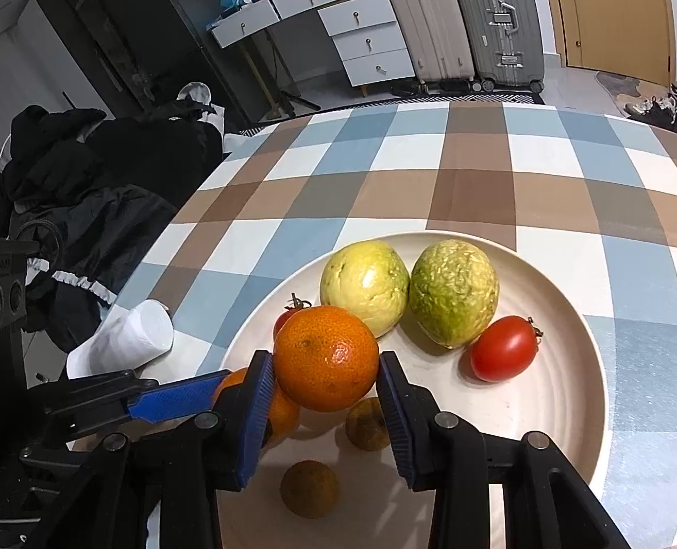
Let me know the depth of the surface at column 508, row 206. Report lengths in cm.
roughly 20.4 cm
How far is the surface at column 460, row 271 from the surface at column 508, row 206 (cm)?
roughly 11.3 cm
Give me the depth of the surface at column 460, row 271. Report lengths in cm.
roughly 13.1 cm
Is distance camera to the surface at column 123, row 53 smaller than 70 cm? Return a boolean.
false
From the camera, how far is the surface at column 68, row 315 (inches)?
roughly 19.5 in
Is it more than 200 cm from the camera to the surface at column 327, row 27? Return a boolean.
false
